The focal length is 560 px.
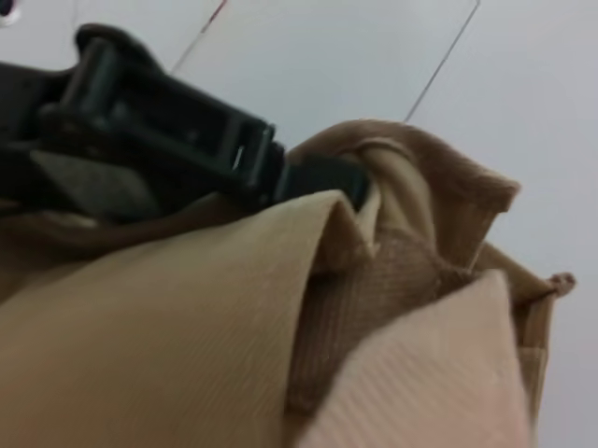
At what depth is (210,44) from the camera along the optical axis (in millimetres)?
852

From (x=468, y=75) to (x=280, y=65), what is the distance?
0.845ft

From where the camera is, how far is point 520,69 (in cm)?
62.9

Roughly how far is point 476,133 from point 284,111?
250 millimetres

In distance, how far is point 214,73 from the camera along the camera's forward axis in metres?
0.82

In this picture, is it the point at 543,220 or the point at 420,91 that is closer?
the point at 543,220

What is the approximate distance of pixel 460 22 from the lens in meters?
0.69

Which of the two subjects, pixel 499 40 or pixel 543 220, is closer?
pixel 543 220

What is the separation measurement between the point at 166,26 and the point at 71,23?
139 mm

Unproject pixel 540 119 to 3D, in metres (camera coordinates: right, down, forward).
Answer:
(0.243, -0.110, 0.591)

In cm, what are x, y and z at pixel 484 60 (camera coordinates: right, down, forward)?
(20.6, -19.0, 65.5)

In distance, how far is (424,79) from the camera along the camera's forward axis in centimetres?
67.2

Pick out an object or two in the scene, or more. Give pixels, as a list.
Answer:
- bag (187, 316)

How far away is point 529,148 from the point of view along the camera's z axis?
580 millimetres

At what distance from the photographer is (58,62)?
0.75 meters

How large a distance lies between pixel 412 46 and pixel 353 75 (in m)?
0.08

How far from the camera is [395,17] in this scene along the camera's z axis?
73.8 cm
